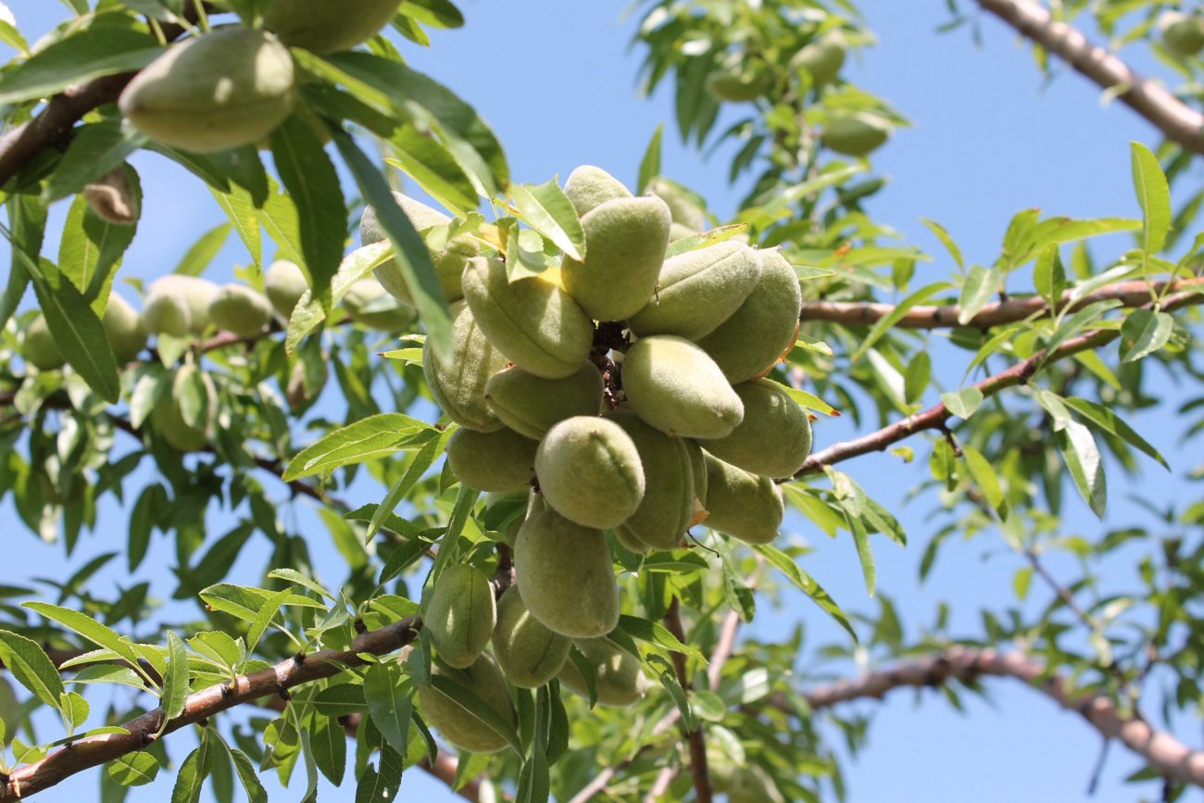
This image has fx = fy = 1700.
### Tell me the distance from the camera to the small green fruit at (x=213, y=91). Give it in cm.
36.3 cm.

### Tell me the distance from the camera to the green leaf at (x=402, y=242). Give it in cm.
37.7 cm.

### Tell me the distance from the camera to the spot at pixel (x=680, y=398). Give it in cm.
42.3 cm.

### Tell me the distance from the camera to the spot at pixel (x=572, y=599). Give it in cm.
44.7 cm.

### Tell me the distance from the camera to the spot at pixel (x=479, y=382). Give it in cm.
44.7 cm.

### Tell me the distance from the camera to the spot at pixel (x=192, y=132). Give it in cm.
36.8 cm.

